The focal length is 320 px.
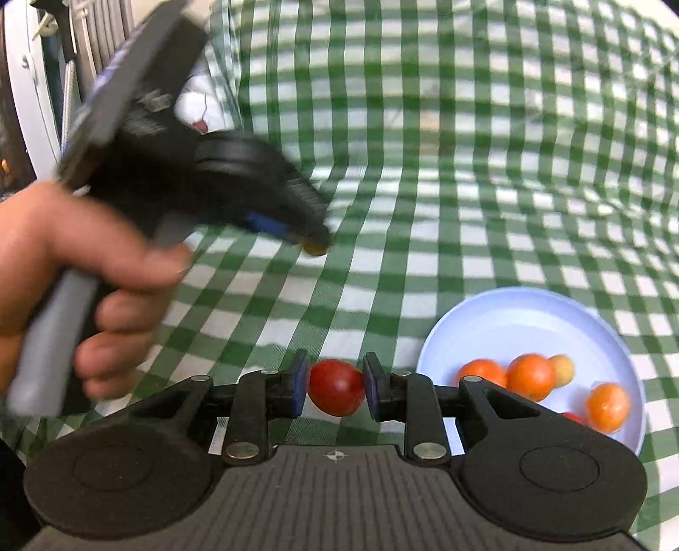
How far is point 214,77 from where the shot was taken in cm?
47.0

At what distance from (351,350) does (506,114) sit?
46.4cm

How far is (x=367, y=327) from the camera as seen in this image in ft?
0.951

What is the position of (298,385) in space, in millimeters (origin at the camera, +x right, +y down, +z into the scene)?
(-12, 33, 99)

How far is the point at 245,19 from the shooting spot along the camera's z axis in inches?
17.10

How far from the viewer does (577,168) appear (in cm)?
42.4

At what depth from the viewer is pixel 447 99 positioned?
1.451ft

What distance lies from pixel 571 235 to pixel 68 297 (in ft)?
1.648

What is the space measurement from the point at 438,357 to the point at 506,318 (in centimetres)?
8.2

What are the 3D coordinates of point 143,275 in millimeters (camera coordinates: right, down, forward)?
(-68, -3, 98)

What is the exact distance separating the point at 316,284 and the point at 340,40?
1.410 ft

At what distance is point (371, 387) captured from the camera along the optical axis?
10.4 cm

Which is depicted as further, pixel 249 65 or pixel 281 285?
pixel 249 65

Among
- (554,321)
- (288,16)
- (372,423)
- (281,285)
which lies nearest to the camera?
(372,423)

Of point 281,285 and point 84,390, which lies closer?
point 84,390

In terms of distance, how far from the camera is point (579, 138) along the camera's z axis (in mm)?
392

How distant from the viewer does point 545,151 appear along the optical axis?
1.420 feet
